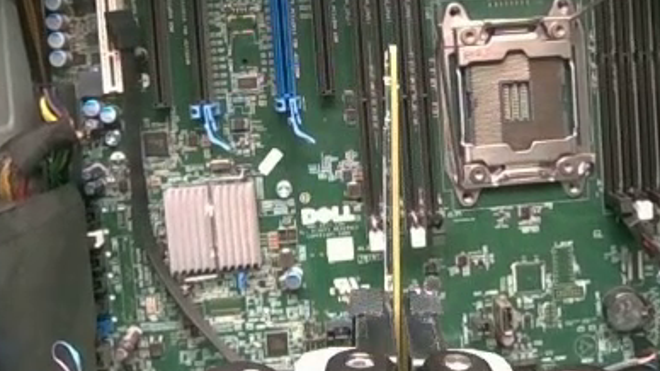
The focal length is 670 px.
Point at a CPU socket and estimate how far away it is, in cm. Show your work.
Position in the image: (516, 80)
Opposite edges: (510, 19), (519, 184)
Span in the image = √((519 - 510)² + (184 - 19)²) = 165 px
Physical span ≈ 8.4 cm
Depth = focal length · physical span / span in the image = 670 · 8.4 / 165 = 34.1 cm
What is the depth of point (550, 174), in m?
0.34
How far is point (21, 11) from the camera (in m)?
0.32
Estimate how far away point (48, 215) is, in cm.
27.0
